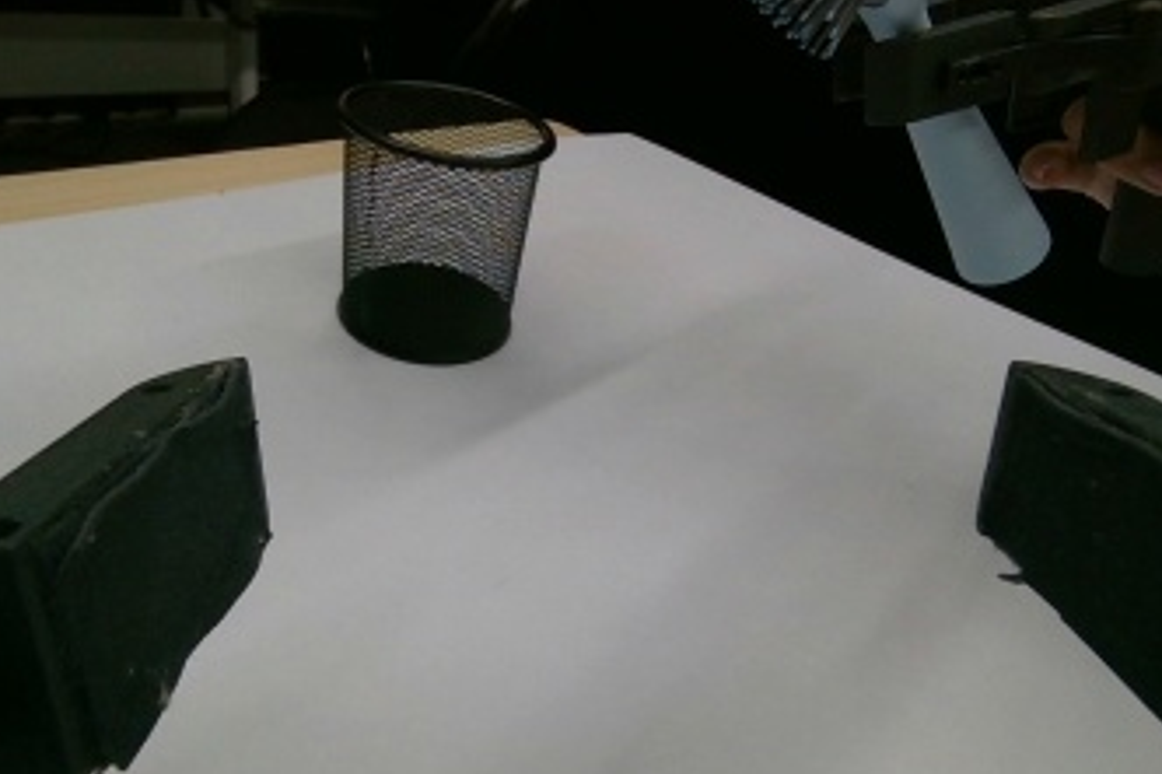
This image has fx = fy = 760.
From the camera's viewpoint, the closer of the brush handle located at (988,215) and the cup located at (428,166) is the brush handle.
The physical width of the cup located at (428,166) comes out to 0.075 m.
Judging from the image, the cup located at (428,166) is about 0.127 m long.
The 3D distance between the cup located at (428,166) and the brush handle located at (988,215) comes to 0.194 m.
